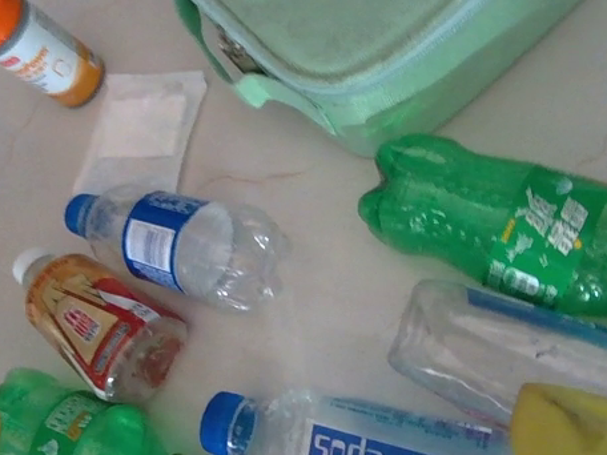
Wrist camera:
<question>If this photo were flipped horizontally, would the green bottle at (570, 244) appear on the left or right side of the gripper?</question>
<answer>left</answer>
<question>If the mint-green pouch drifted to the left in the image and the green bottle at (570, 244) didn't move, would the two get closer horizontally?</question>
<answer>no</answer>
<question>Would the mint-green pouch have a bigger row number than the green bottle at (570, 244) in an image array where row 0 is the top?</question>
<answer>no</answer>
